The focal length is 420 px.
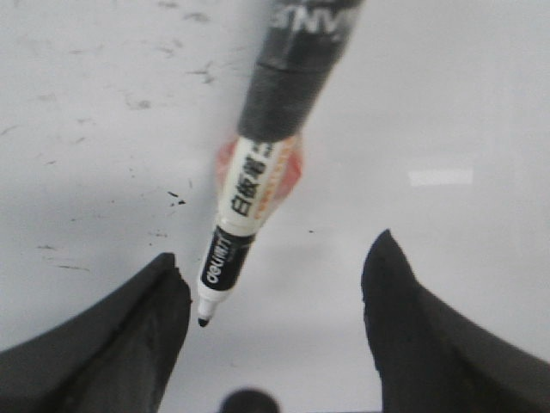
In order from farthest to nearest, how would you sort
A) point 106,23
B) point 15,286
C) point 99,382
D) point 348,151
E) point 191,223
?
point 15,286, point 191,223, point 348,151, point 106,23, point 99,382

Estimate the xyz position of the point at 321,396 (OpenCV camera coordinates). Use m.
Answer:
(0.029, 0.131, 0.266)

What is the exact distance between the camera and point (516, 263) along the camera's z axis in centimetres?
18.6

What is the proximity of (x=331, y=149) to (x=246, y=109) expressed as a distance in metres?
0.043

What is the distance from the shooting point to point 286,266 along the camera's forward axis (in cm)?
18.5

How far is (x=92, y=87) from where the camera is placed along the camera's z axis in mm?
132

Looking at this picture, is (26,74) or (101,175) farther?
(101,175)

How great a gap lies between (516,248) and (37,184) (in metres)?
0.192

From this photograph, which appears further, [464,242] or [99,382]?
[464,242]

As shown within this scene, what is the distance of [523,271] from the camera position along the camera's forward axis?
7.46 inches

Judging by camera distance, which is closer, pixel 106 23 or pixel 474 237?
pixel 106 23

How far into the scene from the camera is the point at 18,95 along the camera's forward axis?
0.134m

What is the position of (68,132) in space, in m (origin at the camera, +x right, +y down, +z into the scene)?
(-0.069, -0.018, 0.142)

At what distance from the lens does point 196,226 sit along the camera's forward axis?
0.555 ft

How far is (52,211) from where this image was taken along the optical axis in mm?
164

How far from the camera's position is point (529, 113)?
13.9cm

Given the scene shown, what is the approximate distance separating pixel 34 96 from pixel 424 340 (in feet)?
0.428

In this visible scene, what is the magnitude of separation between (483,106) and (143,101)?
11.0cm

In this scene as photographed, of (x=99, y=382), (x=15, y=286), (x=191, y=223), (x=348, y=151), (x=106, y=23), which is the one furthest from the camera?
(x=15, y=286)

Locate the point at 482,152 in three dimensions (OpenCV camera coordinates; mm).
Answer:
(73, -12, 149)

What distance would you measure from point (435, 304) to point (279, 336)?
0.482 ft

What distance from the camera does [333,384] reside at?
25.5cm

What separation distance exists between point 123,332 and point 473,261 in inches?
6.09
